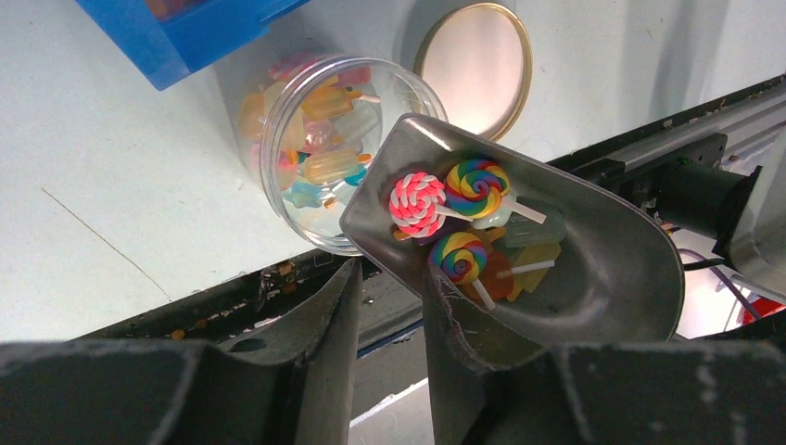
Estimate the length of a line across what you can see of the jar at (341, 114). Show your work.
True size: about 7.3 cm
Opposite edges: (278, 214), (377, 59)
Size in the image = sqrt((377 - 278)^2 + (214 - 59)^2) = 184 px
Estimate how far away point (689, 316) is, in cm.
59.4
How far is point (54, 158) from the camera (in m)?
0.161
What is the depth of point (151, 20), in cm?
9.6
